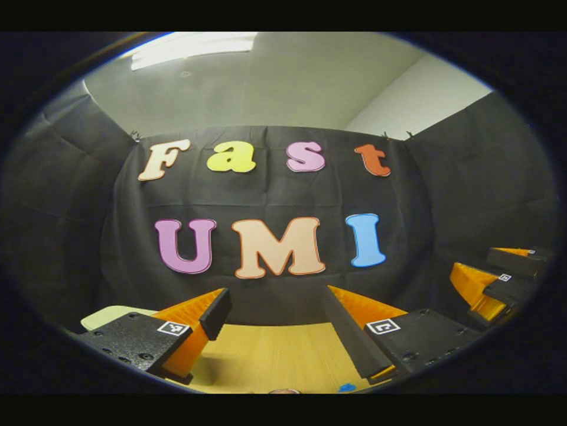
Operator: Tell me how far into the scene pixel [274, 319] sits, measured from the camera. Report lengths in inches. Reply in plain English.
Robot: I'd say 26.9 in.
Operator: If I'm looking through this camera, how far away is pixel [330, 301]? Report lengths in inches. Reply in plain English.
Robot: 4.9 in from the camera.
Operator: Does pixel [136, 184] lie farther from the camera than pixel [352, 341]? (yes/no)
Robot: Yes
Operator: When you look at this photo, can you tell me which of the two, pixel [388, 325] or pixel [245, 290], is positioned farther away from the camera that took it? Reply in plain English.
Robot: Pixel [245, 290], it's more distant.
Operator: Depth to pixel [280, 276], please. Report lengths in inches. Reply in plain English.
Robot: I'd say 27.2 in.
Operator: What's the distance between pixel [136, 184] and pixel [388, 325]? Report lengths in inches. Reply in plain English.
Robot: 45.0 in or so.
